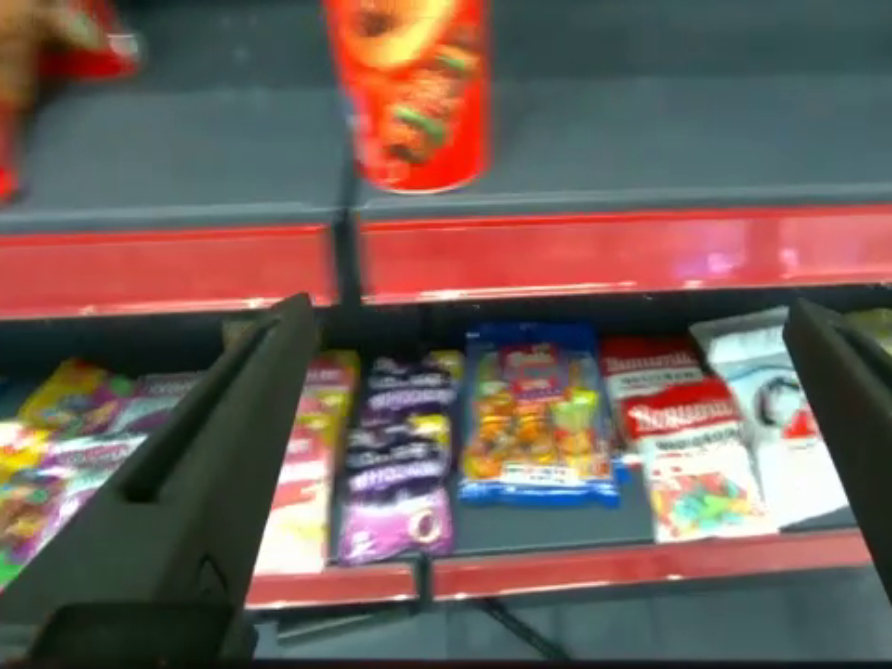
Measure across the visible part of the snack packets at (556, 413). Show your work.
Physical size: about 15.6 cm
Opposite edges: (464, 412), (609, 414)
Apparent size = sqrt((609 - 464)^2 + (414 - 412)^2) = 145 px
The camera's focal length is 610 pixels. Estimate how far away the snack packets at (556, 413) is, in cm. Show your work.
Depth = focal length * physical size / apparent size = 610 * 15.6 / 145 = 65.6 cm
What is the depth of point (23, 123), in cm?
33.9
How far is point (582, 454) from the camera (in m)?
0.625
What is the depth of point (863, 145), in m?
0.334
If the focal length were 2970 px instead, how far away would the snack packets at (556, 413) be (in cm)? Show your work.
Depth = focal length * physical size / apparent size = 2970 * 15.6 / 145 = 319.5 cm
